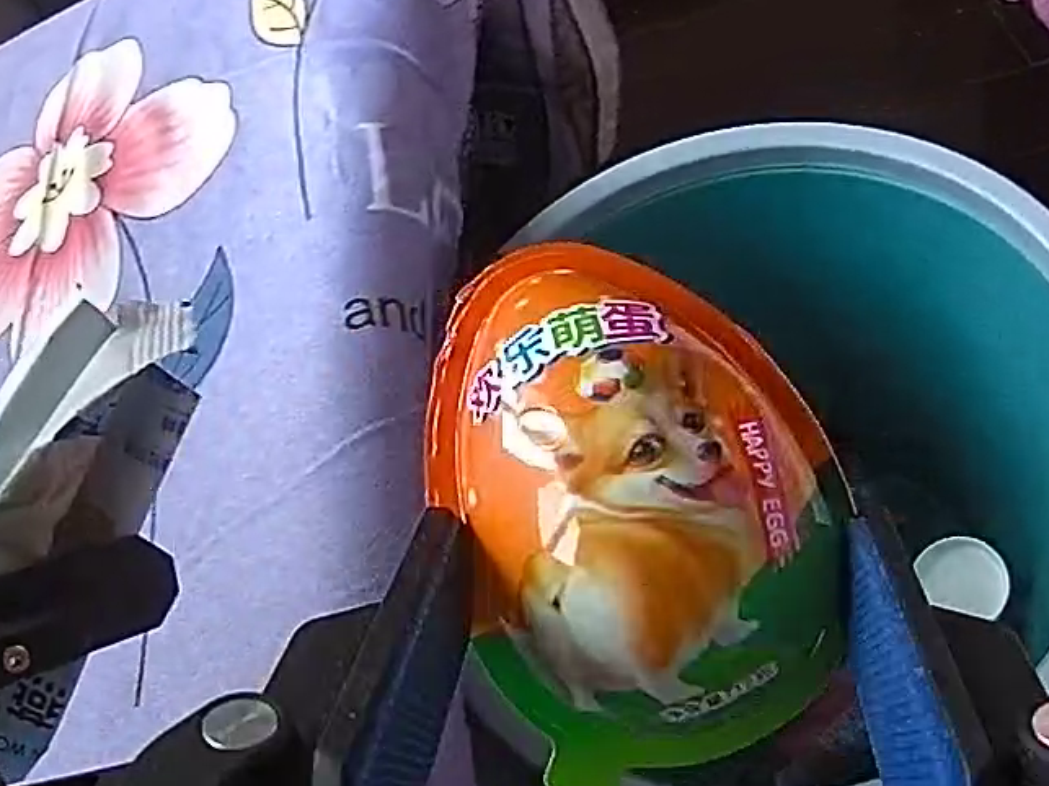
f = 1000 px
Next: overall length of the packet @ [650, 490]. [millimeters] Leave out the unit.
72
how far is the trash bin @ [958, 343] from the packet @ [650, 490] in real life
[millimeters] Leave out the unit.
298
Does the packet @ [650, 490] surpass 57 mm in width?
no
